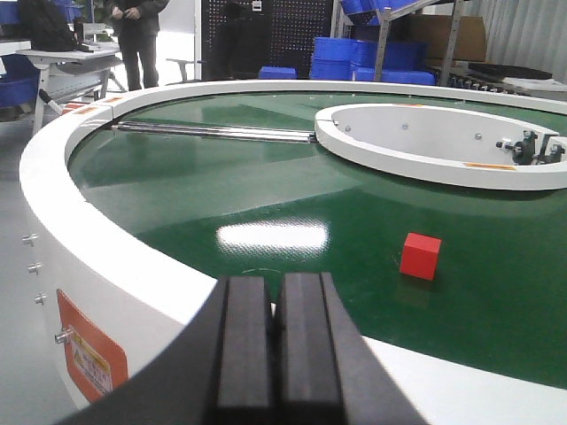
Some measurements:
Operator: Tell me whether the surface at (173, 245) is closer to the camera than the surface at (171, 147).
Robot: yes
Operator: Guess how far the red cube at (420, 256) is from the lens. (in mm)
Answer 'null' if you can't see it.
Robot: 465
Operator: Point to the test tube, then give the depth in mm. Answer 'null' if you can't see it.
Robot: null
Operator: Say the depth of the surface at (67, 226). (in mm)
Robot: 456
